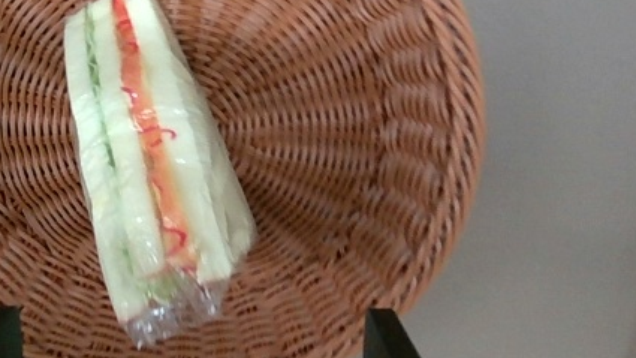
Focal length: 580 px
If the hand sits mid-frame, which side of it, left or right, has more room to spare because of the wrapped triangular sandwich?
[A] left
[B] right
B
Moving the wrapped triangular sandwich which way, left or right, would make it less off-centre in the picture?
[A] left
[B] right
B
